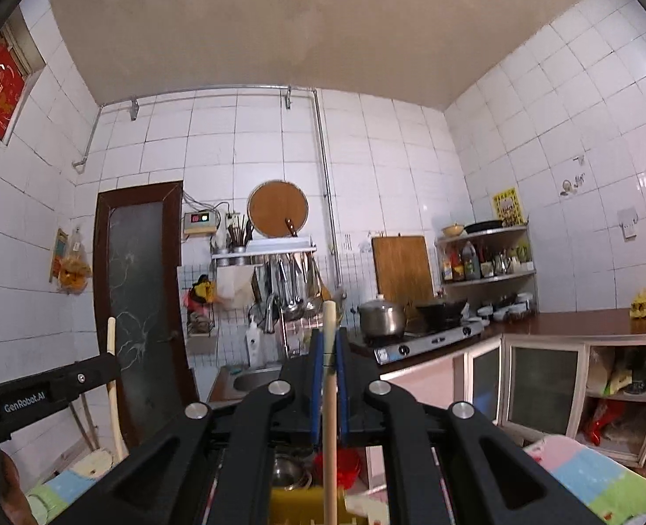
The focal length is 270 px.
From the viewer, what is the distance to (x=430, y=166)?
2.030 meters

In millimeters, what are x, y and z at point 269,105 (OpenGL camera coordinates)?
(-397, 1158, -1721)

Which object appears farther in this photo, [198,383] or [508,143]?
[508,143]

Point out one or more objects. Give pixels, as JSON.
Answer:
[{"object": "yellow basket", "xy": [291, 516]}]

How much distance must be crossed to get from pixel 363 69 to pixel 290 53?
1.898 feet

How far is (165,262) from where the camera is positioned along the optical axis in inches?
55.17

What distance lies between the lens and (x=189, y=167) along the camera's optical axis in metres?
1.506

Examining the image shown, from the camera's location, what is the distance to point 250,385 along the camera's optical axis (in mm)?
1054

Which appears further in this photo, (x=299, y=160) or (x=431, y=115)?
(x=431, y=115)

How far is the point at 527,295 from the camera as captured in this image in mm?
1496

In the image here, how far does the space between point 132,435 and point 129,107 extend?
235.0 cm

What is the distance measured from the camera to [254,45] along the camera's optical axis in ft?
4.247

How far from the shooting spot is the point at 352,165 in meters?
1.817

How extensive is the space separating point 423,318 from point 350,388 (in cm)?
156.5

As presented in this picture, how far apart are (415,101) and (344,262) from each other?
67.21 inches

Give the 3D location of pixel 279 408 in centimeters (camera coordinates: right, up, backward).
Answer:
(-1.3, -4.2, -7.0)

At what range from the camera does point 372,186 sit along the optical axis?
1835 mm

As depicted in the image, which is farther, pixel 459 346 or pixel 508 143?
pixel 508 143
